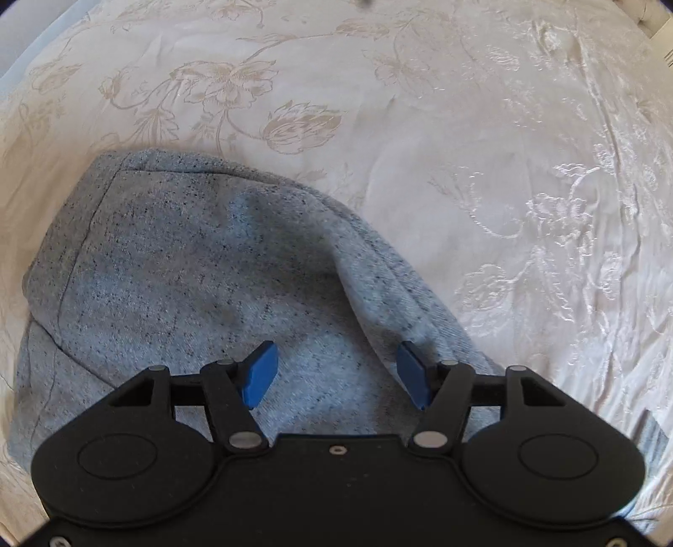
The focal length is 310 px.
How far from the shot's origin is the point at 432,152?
24.1 centimetres

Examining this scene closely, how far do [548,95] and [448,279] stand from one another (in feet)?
1.058

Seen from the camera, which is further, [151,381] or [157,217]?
[157,217]

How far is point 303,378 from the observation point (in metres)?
0.163

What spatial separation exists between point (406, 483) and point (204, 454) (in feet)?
0.131

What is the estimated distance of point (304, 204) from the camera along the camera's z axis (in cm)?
16.3

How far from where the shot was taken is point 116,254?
158 mm

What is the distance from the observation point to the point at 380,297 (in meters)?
0.151

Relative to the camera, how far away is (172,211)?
165 millimetres

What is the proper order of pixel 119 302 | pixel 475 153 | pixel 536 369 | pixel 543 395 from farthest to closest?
pixel 475 153 > pixel 536 369 > pixel 119 302 > pixel 543 395

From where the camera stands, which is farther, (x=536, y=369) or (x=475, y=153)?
(x=475, y=153)

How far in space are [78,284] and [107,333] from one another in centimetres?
4.0

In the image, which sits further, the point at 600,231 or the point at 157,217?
the point at 600,231

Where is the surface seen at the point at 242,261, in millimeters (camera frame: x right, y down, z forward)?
(-53, -6, 167)

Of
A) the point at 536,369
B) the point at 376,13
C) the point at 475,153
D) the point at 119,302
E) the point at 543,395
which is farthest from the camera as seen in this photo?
the point at 376,13

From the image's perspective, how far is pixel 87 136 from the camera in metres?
0.207

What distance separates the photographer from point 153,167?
6.78 inches

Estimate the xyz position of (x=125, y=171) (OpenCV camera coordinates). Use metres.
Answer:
(-0.145, -0.068, 0.170)

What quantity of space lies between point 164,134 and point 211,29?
155 millimetres

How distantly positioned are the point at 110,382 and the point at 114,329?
0.113 feet

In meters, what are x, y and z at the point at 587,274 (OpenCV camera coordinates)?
(0.249, 0.003, 0.240)

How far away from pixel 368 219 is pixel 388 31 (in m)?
0.246

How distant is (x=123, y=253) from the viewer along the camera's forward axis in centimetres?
15.9
